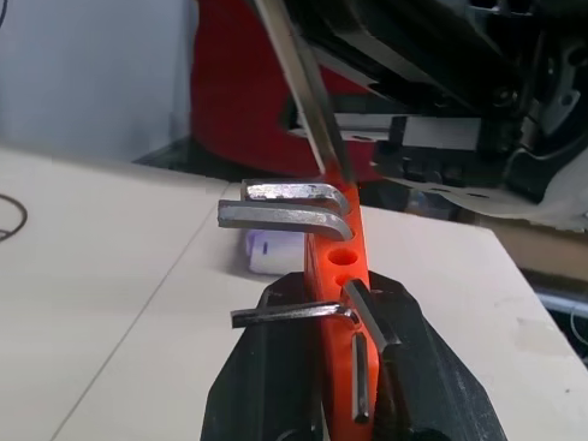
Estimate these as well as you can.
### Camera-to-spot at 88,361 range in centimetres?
31.6 cm

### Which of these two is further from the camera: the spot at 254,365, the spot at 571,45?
The spot at 571,45

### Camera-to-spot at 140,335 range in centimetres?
34.8 cm

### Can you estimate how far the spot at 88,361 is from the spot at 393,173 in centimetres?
27.6 cm

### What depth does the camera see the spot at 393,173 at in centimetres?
12.7 cm

